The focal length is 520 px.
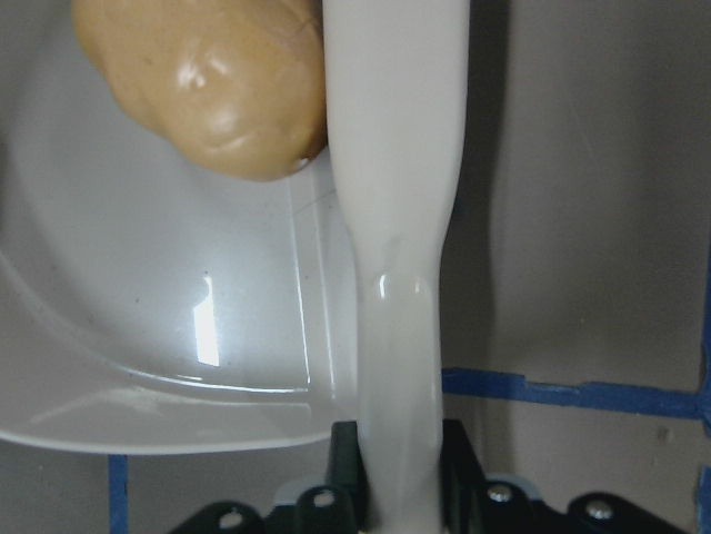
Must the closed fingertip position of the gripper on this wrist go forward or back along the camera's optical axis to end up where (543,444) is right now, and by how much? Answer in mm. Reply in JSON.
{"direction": "forward", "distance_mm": 37}

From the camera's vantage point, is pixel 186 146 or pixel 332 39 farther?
pixel 186 146

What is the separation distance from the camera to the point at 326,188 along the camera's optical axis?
0.200 metres

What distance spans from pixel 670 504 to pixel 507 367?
0.243 ft

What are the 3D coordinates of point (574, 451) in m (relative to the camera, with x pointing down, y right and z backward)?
(0.069, 0.081, -0.194)

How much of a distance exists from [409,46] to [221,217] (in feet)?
0.376

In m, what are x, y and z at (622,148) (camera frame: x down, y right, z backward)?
(-0.042, 0.094, -0.183)

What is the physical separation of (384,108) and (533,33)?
0.085 meters

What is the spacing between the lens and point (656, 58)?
17.8 cm

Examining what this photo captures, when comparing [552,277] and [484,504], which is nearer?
[484,504]

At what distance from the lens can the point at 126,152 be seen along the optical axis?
0.227 metres

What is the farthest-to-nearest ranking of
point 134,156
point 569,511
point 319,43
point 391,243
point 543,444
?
point 134,156
point 543,444
point 319,43
point 391,243
point 569,511

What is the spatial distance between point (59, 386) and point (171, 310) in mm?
59

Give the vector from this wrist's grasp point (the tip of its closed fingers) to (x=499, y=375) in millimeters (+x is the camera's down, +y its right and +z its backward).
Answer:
(-16, 43, -40)

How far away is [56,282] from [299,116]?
5.80 inches

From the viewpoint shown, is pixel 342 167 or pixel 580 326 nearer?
pixel 342 167

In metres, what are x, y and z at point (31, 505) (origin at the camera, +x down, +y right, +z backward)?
(0.127, -0.174, -0.273)

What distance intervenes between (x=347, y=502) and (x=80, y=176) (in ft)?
0.649

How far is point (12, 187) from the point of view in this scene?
0.238m

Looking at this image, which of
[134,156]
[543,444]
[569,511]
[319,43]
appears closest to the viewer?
[569,511]

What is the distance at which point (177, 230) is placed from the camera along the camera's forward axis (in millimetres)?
228

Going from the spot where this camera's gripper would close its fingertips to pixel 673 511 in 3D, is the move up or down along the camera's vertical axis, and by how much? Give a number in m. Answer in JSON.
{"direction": "down", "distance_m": 0.031}

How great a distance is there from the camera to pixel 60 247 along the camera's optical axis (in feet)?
0.786

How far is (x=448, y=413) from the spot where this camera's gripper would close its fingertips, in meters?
0.052

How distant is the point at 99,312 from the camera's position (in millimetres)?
239

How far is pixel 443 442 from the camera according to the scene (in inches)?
5.68

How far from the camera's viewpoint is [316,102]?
0.595 feet
